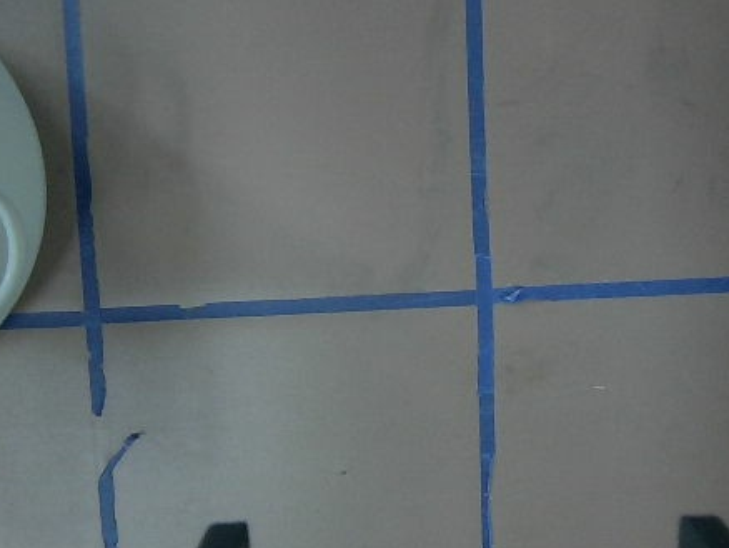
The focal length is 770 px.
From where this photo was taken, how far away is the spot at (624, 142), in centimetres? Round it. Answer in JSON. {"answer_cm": 46}
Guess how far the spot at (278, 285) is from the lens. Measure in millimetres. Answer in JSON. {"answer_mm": 482}
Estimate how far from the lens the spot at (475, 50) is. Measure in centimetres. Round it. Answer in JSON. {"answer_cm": 46}
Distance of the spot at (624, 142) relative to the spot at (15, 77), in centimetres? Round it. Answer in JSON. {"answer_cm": 37}
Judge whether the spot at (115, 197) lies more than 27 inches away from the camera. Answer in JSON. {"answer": false}
